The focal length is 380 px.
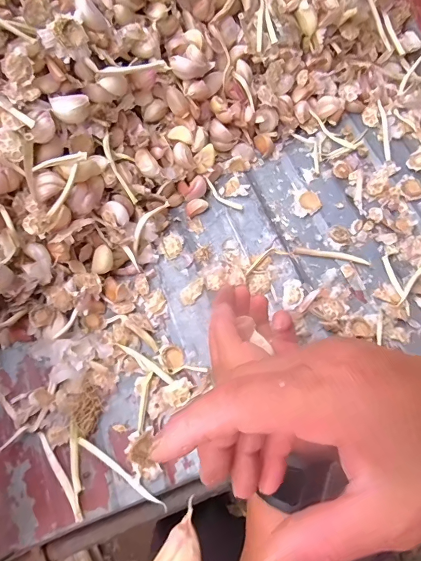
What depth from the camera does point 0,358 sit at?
0.365 m

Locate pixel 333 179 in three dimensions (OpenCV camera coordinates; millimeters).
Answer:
(141, -115, 438)

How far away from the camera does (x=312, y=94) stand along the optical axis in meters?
0.461

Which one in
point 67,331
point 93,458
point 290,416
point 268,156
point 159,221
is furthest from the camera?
point 268,156

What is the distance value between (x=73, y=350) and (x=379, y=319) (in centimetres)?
28.7

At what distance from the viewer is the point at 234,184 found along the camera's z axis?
43.8 cm

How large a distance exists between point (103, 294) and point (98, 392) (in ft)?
0.312

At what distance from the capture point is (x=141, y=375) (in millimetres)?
356

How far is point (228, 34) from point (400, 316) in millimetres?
342

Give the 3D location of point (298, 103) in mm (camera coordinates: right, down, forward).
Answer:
(103, -207, 449)

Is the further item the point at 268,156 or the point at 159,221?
the point at 268,156

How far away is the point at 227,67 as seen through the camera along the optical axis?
42.5cm

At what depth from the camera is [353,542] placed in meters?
0.128

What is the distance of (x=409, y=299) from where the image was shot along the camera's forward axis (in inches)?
14.67

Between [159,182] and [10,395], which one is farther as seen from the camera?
[159,182]

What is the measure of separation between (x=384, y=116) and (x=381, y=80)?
5.2 centimetres

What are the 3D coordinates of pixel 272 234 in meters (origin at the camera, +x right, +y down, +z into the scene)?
(0.067, -0.050, 0.414)

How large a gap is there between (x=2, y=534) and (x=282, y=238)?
366 millimetres

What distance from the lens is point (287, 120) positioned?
456 mm

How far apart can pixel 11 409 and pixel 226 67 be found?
1.348ft

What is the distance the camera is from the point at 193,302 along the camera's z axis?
381 mm

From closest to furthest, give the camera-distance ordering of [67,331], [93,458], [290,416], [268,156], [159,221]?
[290,416], [93,458], [67,331], [159,221], [268,156]

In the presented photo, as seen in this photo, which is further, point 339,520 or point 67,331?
point 67,331
